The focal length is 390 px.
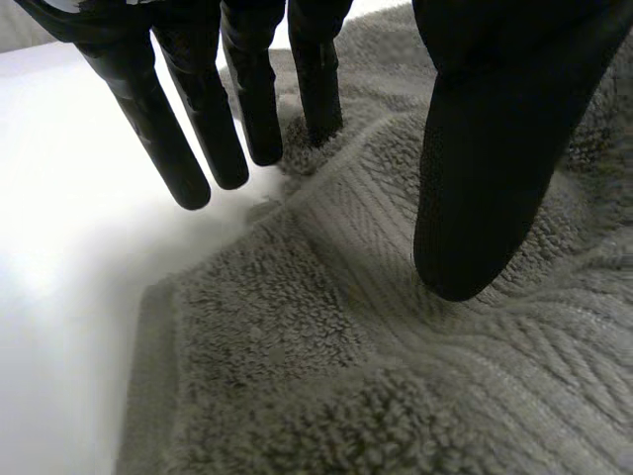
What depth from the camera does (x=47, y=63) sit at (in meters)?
0.490

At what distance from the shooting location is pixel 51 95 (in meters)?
0.410

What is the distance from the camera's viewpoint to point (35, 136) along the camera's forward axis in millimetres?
339

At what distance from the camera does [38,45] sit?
1.779ft

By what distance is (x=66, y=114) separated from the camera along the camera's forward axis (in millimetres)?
370

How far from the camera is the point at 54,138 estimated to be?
0.333 metres

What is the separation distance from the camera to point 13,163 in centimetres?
30.4

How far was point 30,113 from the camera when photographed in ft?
1.237

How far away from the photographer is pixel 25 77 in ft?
1.493

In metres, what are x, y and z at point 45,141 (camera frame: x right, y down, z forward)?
(-0.234, -0.086, 0.331)
